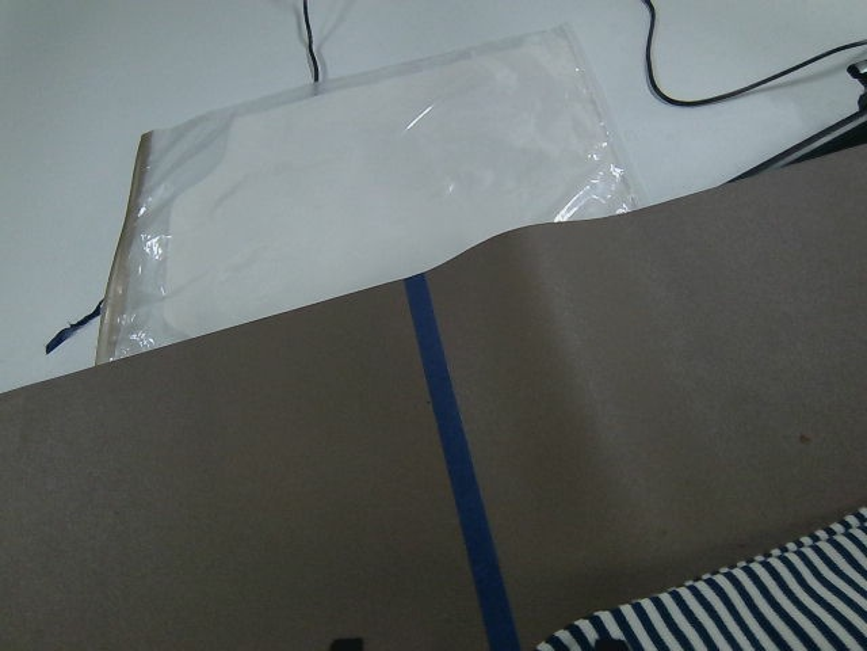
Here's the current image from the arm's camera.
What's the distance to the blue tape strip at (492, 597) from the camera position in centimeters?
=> 21.9
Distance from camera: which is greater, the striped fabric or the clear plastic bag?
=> clear plastic bag
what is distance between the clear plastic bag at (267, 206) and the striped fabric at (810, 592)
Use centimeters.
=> 40.9
